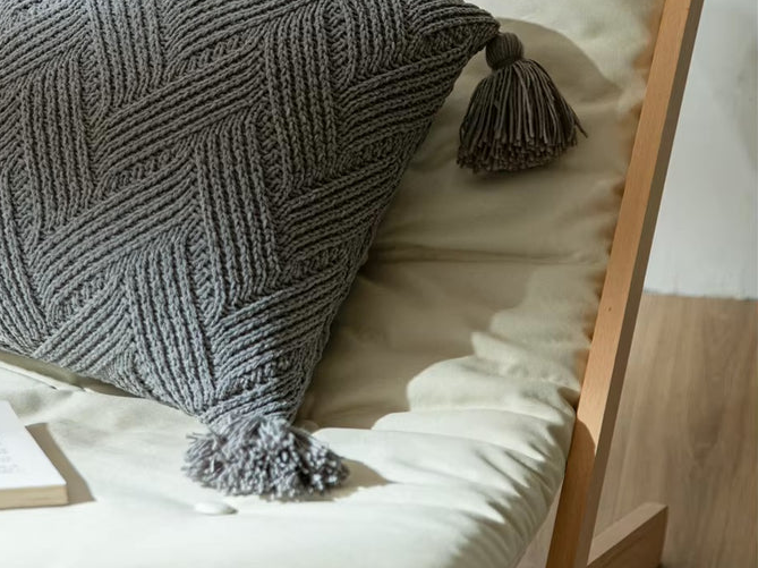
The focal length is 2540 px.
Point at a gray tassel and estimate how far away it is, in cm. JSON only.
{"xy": [263, 459], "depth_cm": 165.7}
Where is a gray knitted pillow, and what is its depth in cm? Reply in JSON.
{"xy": [153, 168], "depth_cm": 177.0}
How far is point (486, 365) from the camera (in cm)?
178.0
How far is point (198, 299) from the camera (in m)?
1.742
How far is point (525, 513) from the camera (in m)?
1.639
